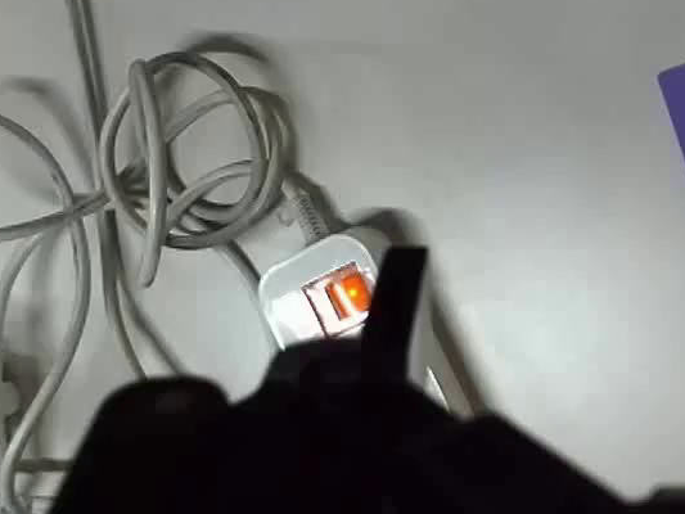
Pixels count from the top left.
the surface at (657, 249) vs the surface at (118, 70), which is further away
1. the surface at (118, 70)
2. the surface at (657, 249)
1. the surface at (118, 70)
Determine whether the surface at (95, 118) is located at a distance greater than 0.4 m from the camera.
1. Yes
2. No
1. Yes
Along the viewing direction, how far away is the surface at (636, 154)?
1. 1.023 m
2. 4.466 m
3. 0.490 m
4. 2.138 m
3. 0.490 m
